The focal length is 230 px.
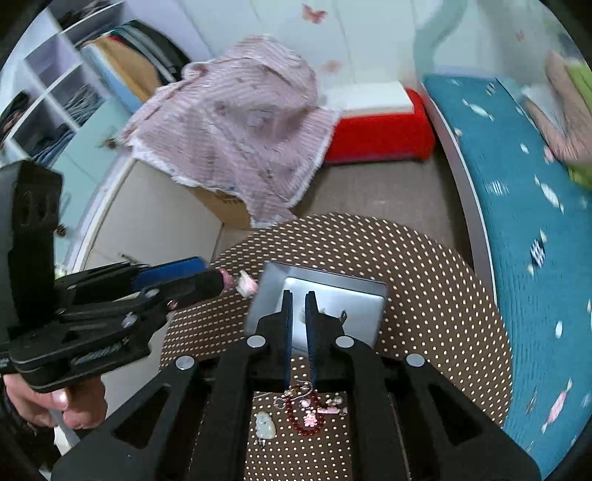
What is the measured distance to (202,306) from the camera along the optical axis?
358 mm

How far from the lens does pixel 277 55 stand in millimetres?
761

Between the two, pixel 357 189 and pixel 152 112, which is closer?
pixel 152 112

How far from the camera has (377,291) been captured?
215mm

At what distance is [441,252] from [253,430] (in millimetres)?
360

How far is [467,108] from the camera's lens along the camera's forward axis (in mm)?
681

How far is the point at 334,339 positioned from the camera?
8.7cm

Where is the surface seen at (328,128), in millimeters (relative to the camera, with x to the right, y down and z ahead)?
(161, -558, 1022)

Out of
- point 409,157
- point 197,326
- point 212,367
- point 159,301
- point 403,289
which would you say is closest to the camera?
point 212,367

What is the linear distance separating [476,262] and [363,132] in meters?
0.805

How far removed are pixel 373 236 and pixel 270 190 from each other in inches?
24.86

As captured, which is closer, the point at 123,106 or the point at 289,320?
the point at 289,320

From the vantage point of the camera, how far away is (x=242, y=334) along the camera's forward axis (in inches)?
12.26

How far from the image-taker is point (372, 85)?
3.335 ft

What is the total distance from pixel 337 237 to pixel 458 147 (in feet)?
2.442

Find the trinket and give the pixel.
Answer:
(247, 284)

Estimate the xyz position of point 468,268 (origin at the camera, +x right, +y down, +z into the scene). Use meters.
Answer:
(0.231, 0.036, 0.240)

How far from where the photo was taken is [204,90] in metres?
0.574
